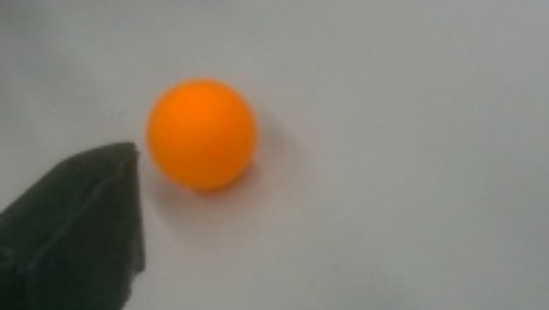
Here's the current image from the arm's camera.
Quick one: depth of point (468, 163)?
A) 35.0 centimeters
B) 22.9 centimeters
B

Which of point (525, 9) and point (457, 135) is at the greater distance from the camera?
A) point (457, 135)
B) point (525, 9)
B

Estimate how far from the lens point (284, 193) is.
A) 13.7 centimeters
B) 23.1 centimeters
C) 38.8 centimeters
B

